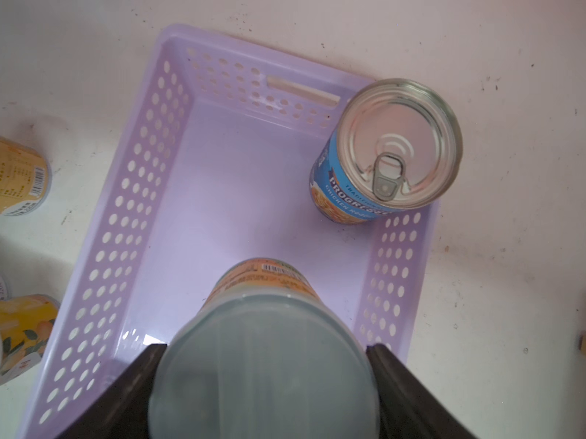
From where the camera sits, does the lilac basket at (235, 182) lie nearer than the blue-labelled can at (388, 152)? Nope.
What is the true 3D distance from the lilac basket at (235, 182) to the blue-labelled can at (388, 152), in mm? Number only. 162
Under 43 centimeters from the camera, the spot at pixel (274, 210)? Yep.
